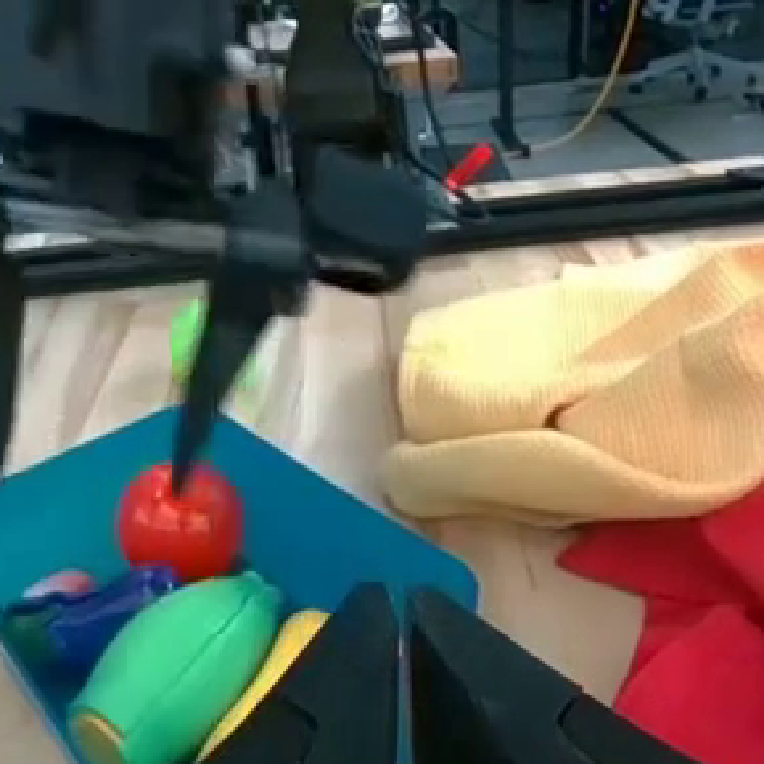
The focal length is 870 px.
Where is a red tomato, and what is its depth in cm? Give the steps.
Location: (178, 530)
Edge pixels: (117, 523), (239, 523)
Apparent size = 239 - 117 = 122 px
Real size: about 4.7 cm
Depth = focal length * real size / apparent size = 870 * 4.7 / 122 = 33.5 cm
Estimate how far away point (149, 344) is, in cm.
60.7
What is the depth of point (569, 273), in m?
0.619
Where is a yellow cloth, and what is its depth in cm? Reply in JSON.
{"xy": [619, 387], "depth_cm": 36.3}
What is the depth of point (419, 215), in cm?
25.1
